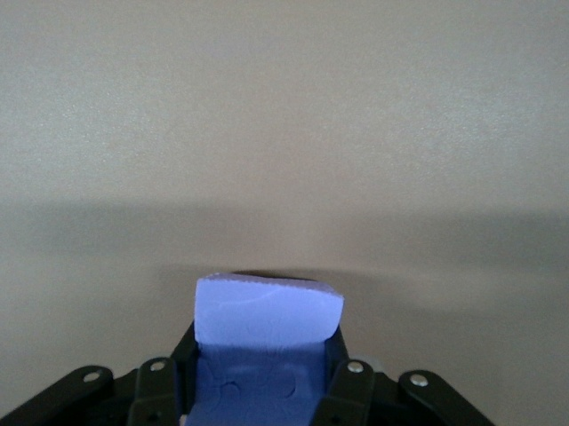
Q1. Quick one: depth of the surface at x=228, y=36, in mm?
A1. About 180 millimetres.

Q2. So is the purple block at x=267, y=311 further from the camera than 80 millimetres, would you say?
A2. Yes.

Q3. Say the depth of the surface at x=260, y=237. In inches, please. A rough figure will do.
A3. About 8 inches.

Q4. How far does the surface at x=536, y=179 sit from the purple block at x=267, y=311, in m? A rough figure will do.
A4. About 0.16 metres.

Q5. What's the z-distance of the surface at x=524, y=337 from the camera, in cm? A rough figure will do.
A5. About 19 centimetres.

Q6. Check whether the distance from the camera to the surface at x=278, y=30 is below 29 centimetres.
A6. Yes.

